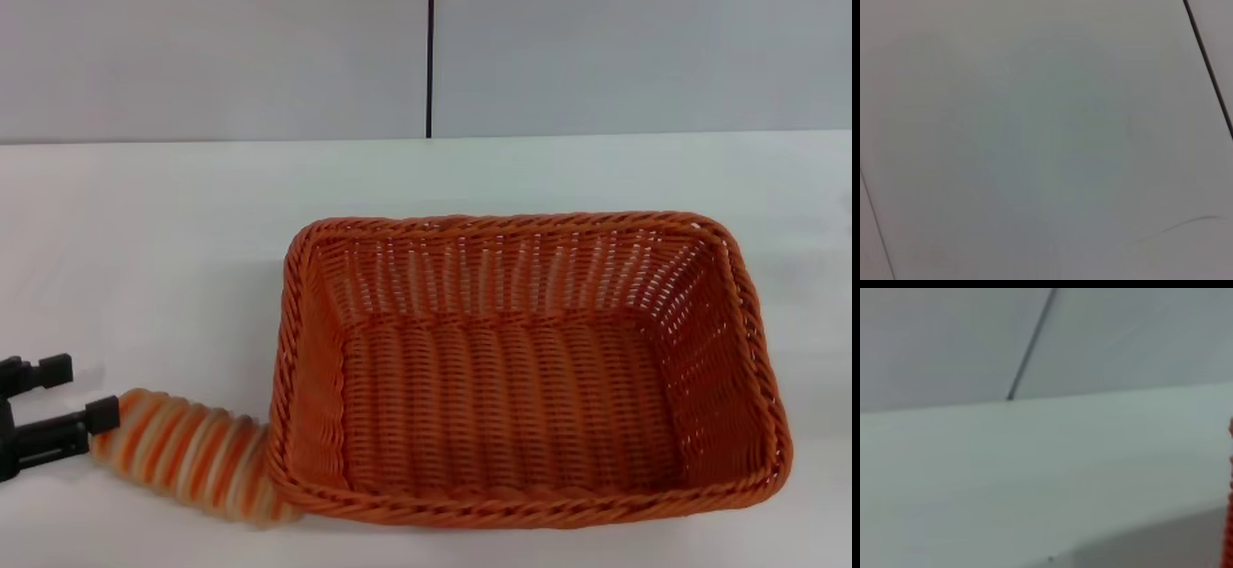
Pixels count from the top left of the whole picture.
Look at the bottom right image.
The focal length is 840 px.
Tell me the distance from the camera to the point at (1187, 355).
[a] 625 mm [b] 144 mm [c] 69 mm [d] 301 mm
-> [a]
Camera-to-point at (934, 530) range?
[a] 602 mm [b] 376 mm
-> [b]
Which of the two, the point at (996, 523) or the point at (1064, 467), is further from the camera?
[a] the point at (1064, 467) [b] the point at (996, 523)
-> [a]
